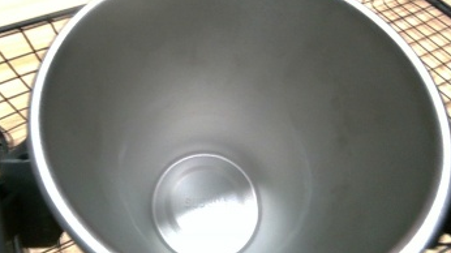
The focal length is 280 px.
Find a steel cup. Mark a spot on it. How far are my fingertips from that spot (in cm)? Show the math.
Where the fingertips would meet: at (213, 115), depth ≈ 11.2 cm
Steel cup: at (237, 104), depth ≈ 11.6 cm
Ahead = object depth − fingertip depth = 11.6 − 11.2 = 0.4 cm
Right of the fingertips ≈ 1.0 cm
Down from the fingertips ≈ -0.4 cm
Straight-line distance = √(ahead² + right² + down²) = √(0.4² + 1.0² + (-0.4)²) = 1.1 cm
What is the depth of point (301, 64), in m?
0.091
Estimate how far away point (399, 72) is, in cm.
6.5
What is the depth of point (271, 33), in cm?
9.1
